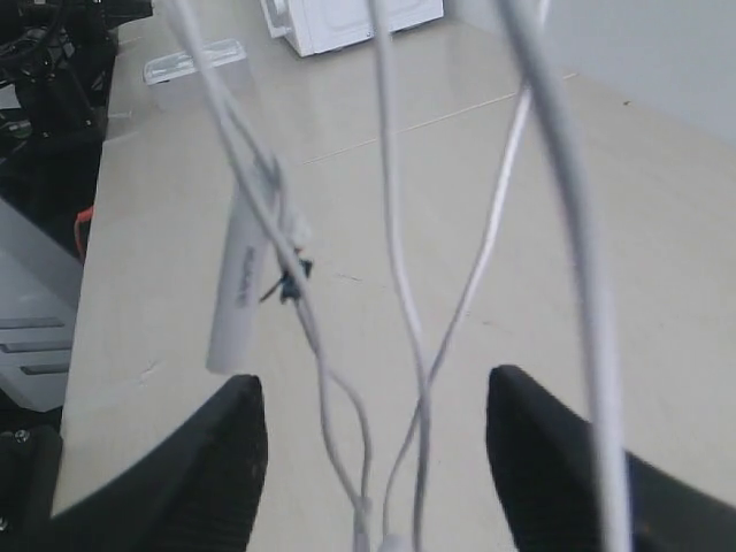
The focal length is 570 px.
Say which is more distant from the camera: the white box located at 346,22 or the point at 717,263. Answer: The white box located at 346,22 is deeper.
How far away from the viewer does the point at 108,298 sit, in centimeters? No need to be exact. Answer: I'd estimate 61 centimeters.
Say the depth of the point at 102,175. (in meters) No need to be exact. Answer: Somewhere near 0.87 meters.
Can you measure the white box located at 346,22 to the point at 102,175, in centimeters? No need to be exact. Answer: Approximately 54 centimeters.
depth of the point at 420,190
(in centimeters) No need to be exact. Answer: Close to 66 centimeters.
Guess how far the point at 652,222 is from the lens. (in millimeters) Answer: Estimated at 538 millimeters.
